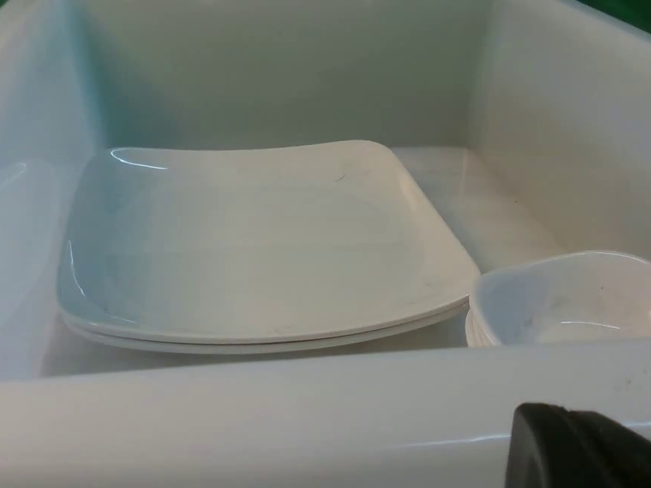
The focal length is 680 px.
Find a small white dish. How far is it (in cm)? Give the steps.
Location: (280, 245)
Edges: (63, 250), (455, 238)
Apparent size = sqrt((455 - 63)**2 + (250 - 238)**2) = 392 px
Actual size ~ 24.9 cm
Distance from the camera = focal length * actual size / apparent size = 680 * 24.9 / 392 = 43.2 cm
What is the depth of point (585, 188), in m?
0.45
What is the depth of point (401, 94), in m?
0.59
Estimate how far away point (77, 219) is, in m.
0.47
